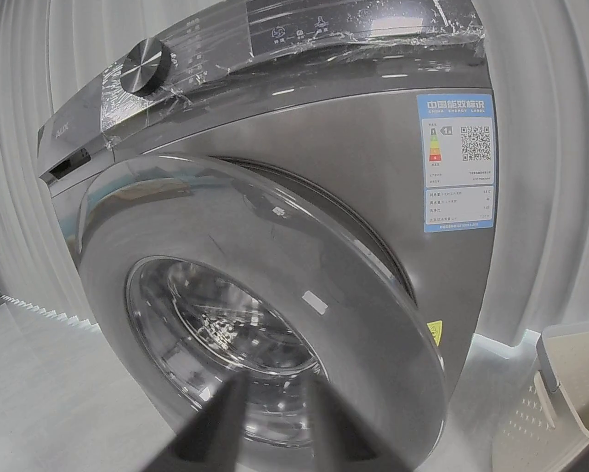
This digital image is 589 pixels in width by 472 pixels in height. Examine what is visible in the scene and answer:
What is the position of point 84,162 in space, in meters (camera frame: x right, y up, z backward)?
(-0.270, 0.101, -0.235)

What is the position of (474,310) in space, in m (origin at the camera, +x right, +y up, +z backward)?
(0.182, -0.072, -0.204)

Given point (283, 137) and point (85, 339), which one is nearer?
point (283, 137)

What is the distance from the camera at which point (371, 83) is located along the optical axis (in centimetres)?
16.2

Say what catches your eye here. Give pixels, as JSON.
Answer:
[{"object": "door", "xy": [261, 297]}]

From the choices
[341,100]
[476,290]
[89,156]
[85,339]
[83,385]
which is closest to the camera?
[341,100]

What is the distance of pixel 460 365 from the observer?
22.6 centimetres

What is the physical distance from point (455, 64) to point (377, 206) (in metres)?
0.132

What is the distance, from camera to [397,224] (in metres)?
0.195

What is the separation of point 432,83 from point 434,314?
0.204 meters

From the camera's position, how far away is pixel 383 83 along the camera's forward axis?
16.0 centimetres

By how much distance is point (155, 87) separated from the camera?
18.0 centimetres

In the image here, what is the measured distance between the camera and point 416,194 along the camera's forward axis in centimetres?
18.3

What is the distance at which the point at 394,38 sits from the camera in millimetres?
138

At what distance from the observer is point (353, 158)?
7.23 inches

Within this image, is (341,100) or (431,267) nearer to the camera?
(341,100)

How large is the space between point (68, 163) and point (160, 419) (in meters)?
0.800

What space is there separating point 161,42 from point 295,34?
138 millimetres
